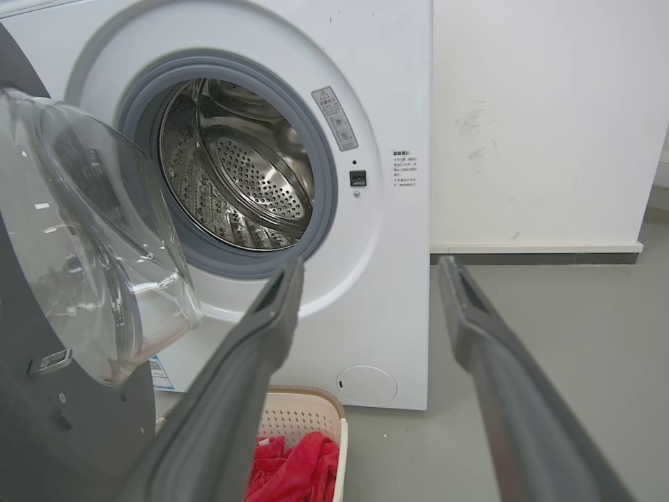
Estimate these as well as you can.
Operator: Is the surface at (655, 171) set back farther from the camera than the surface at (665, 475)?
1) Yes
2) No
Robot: 1) Yes
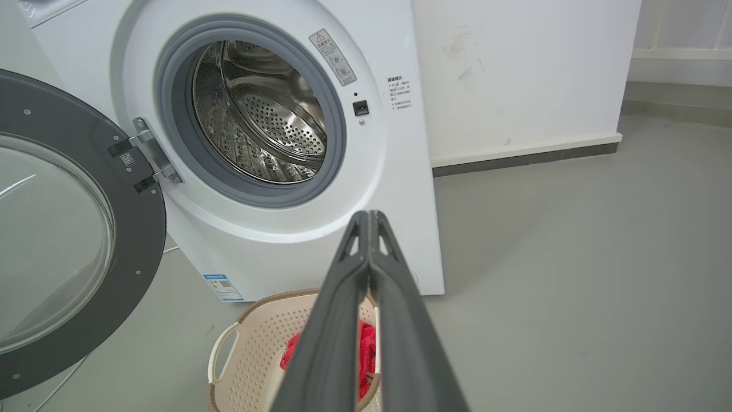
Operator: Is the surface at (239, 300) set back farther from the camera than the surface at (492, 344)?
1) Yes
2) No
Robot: 1) Yes
